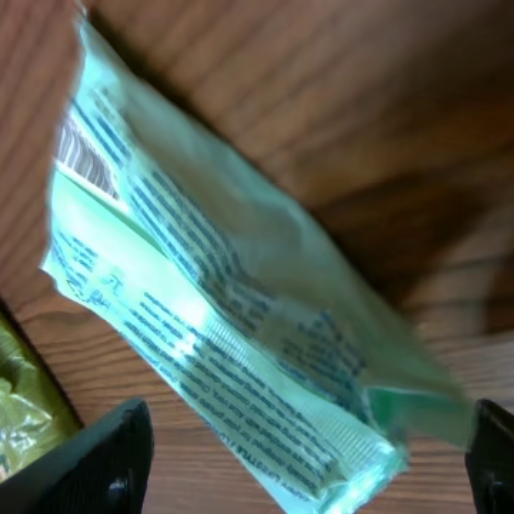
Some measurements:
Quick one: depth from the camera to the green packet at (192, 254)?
3.9 inches

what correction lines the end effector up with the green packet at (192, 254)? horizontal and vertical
1.0 inches left, 1.2 inches up

